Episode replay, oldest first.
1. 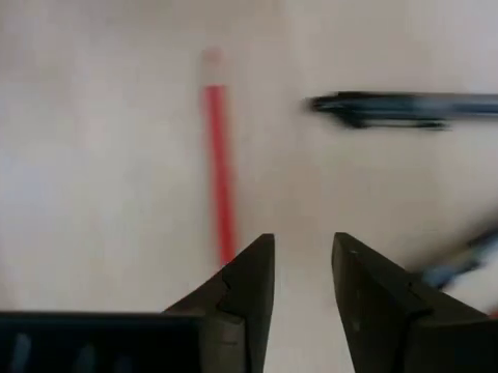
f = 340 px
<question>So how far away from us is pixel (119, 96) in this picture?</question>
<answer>14.3 centimetres.</answer>
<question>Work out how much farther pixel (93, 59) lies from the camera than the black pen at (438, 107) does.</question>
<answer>2.2 centimetres.</answer>
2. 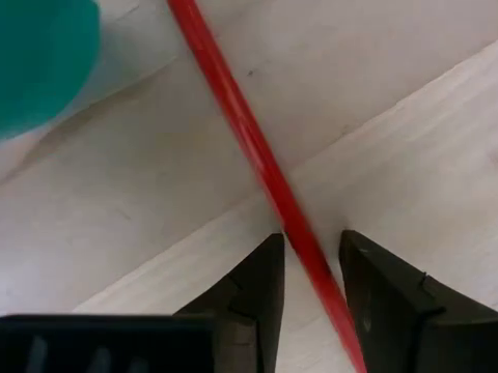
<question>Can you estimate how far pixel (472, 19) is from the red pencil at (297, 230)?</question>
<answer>6.9 centimetres.</answer>
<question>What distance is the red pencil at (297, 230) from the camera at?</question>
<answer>9.3 centimetres.</answer>
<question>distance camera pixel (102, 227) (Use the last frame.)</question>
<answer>9.9 centimetres.</answer>
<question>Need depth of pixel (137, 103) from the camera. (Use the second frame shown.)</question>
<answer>9.1 centimetres.</answer>
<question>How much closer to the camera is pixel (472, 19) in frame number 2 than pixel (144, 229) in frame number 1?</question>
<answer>6.8 centimetres.</answer>
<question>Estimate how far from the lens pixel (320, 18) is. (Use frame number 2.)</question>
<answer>8.2 centimetres.</answer>
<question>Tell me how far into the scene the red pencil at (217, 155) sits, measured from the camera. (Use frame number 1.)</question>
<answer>13.9 centimetres.</answer>
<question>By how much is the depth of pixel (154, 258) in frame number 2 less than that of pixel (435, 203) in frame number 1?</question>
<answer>3.0 centimetres.</answer>
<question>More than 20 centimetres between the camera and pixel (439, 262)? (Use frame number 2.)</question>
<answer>No.</answer>
